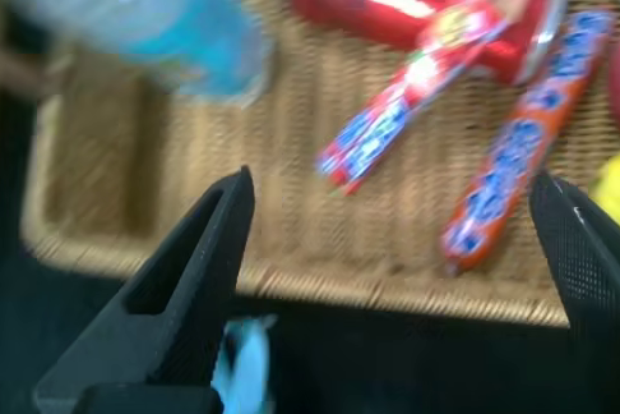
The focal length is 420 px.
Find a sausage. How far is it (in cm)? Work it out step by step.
Pixel: (523, 157)
Endpoints: (450, 269), (599, 11)
Span in the image = sqrt((599 - 450)**2 + (269 - 11)**2) = 298 px
Actual span ~ 16.6 cm
Depth = focal length * actual span / span in the image = 420 * 16.6 / 298 = 23.4 cm
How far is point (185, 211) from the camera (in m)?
0.277
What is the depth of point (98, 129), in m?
0.251
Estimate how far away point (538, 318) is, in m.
0.189
